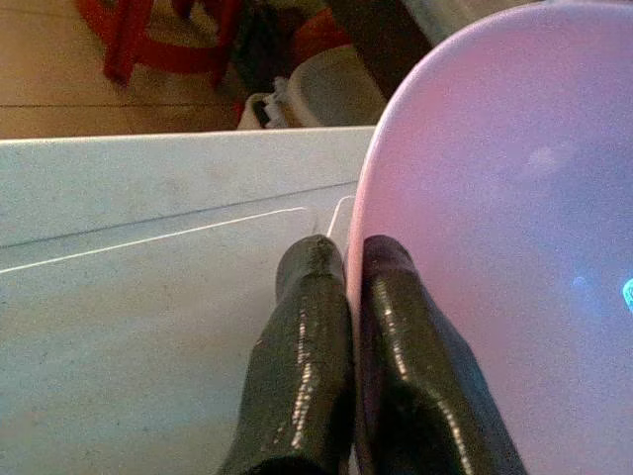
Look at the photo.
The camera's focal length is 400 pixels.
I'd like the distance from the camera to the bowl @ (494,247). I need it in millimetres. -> 127
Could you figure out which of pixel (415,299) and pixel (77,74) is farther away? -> pixel (77,74)
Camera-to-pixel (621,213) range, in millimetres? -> 128
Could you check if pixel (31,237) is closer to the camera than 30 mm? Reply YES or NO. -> NO.
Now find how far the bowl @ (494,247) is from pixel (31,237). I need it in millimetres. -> 124
